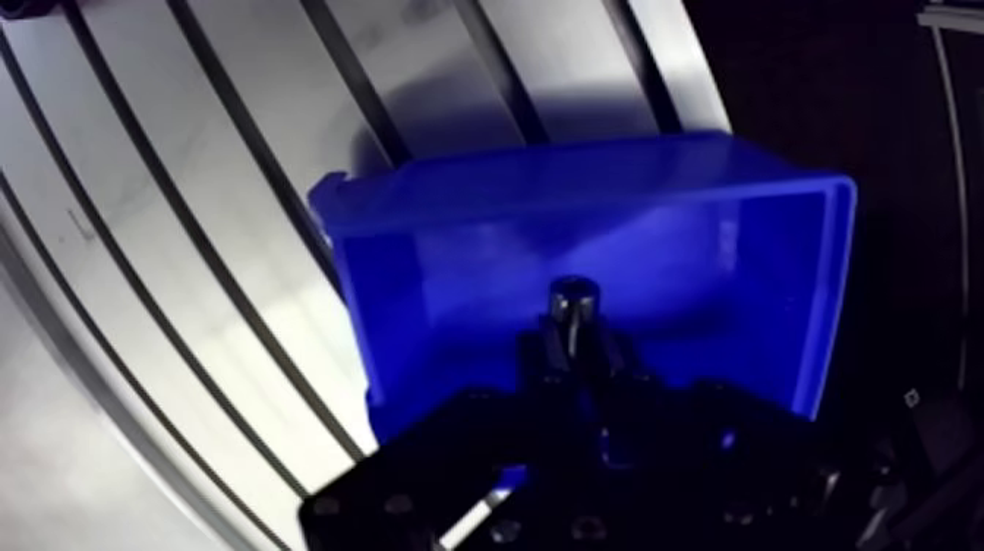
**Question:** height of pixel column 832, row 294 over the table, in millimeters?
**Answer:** ~73 millimeters

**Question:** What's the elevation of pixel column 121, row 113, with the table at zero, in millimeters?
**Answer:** ~0 millimeters

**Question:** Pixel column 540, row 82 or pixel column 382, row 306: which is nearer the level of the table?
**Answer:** pixel column 540, row 82

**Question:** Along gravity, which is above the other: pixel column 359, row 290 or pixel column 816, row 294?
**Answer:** pixel column 816, row 294

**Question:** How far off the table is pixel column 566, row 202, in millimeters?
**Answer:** ~71 millimeters

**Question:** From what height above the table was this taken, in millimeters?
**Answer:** ~212 millimeters

